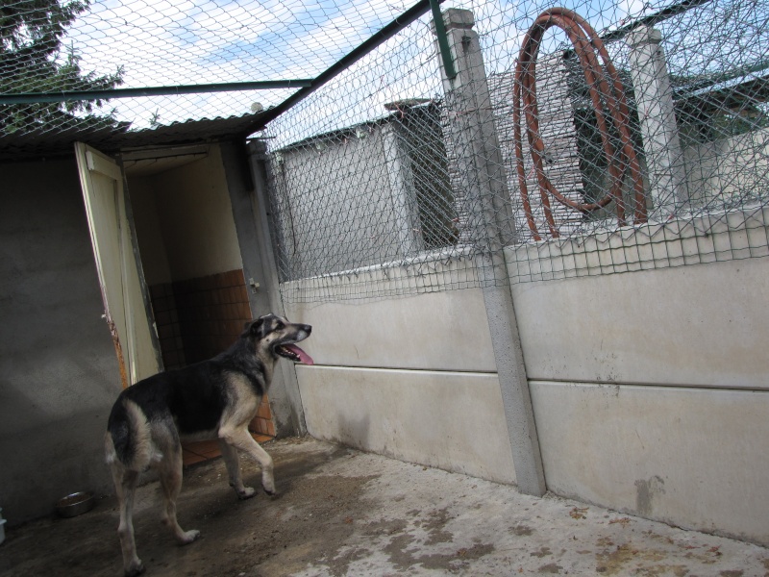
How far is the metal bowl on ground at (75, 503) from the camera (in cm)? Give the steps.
Edges: (55, 510), (94, 497)
Physical span ≈ 33.0 cm
Span in pixels = √((94 - 55)² + (510 - 497)²) = 41 px
Focal length ≈ 660 px
Distance = focal length · physical span / span in pixels = 660 · 33.0 / 41 = 531.2 cm
